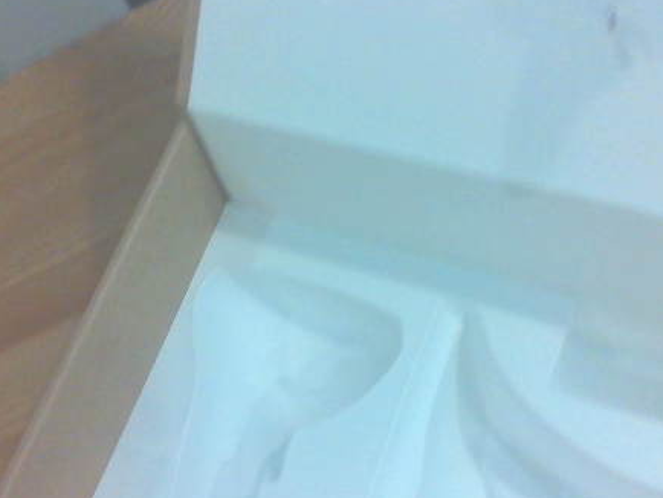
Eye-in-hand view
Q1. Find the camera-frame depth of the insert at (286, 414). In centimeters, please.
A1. 42.4 cm

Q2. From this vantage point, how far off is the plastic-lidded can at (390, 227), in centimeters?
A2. This image doesn't seem to have a plastic-lidded can in it.

